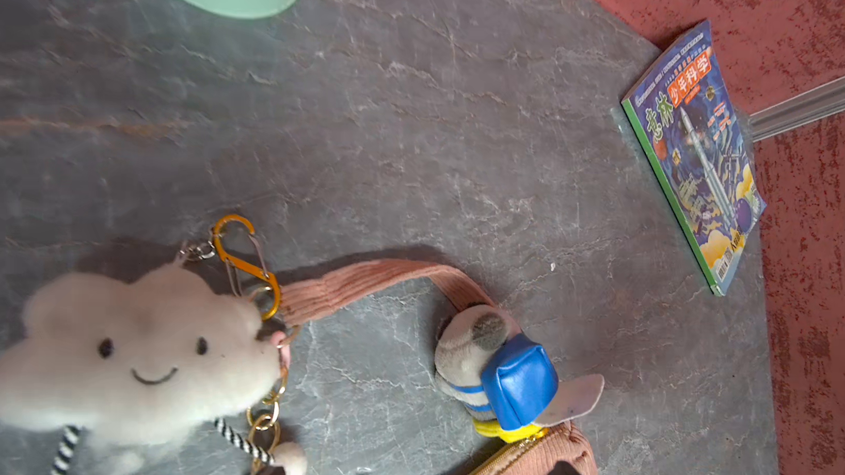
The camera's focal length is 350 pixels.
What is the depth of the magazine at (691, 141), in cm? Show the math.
Actual size ≈ 26.9 cm
Edges: (662, 53), (735, 269)
Size in the image = √((735 − 662)² + (269 − 53)²) = 228 px
Depth = focal length × actual size ÷ size in the image = 350 × 26.9 ÷ 228 = 41.3 cm
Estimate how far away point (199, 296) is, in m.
0.159
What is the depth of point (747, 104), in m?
0.559
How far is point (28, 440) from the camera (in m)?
0.145
